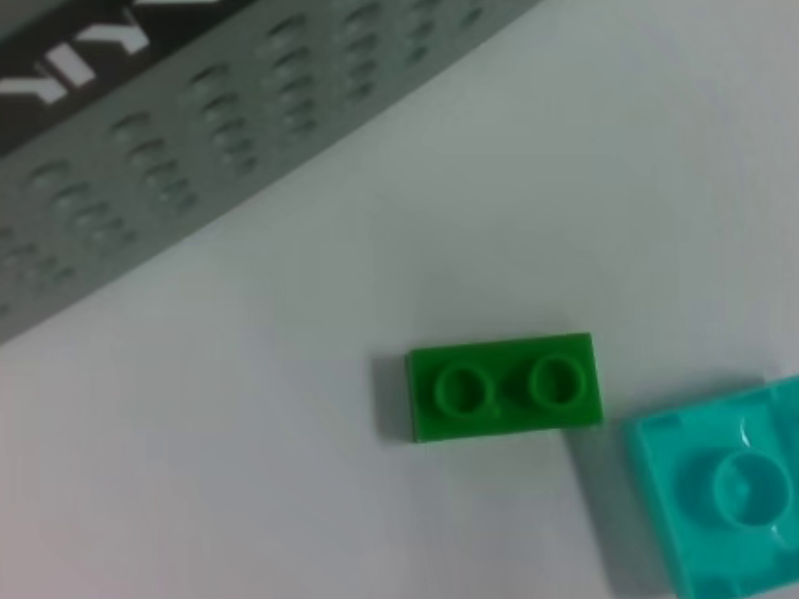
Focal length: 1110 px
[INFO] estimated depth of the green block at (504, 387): 7.4 in
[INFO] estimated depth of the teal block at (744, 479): 7.3 in
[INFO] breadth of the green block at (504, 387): 0.6 in
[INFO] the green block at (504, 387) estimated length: 1.2 in
